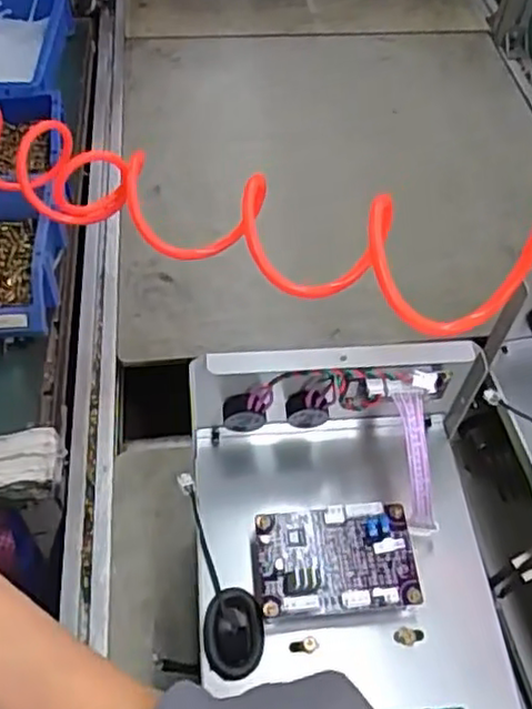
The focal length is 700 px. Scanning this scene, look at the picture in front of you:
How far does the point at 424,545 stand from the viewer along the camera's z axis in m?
0.476

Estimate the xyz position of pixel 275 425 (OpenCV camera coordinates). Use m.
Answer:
(0.007, 0.048, 0.500)

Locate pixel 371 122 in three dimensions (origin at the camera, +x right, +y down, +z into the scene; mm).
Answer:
(148, -326, 957)

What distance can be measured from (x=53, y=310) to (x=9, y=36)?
1.687 feet

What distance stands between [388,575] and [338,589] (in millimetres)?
32

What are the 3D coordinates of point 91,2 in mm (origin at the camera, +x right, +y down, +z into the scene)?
(-279, -561, 1073)

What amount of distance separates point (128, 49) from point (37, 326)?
573 mm

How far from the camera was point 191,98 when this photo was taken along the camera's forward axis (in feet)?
3.220

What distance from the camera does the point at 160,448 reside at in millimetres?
697

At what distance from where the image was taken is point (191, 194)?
88.7cm

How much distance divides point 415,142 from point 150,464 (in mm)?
565

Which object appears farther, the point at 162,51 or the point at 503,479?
the point at 162,51

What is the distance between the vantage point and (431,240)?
883 millimetres

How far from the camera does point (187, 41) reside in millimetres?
1043

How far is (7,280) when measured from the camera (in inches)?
29.11

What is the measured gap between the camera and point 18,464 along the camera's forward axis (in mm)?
647

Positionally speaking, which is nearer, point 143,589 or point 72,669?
point 72,669

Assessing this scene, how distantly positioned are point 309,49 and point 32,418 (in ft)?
2.403

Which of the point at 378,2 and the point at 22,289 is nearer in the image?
the point at 22,289

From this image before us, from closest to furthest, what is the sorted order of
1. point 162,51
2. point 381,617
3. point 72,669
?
point 72,669 < point 381,617 < point 162,51

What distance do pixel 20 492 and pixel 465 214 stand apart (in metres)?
0.606

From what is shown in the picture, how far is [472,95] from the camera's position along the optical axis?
0.979m

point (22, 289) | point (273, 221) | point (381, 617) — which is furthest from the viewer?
point (273, 221)
